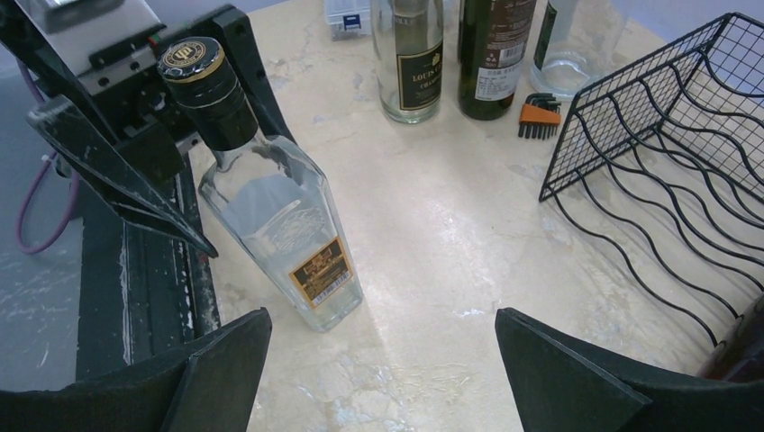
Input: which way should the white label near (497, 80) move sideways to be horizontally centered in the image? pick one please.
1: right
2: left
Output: 2
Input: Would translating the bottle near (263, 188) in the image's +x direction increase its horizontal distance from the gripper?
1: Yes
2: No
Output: 2
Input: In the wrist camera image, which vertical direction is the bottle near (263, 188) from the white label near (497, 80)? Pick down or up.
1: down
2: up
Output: 1
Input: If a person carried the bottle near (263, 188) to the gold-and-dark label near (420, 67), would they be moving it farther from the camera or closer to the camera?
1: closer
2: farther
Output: 2
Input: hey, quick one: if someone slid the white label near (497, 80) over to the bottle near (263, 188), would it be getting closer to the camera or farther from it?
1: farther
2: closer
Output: 2
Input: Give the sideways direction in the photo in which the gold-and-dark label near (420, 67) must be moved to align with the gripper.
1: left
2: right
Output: 1
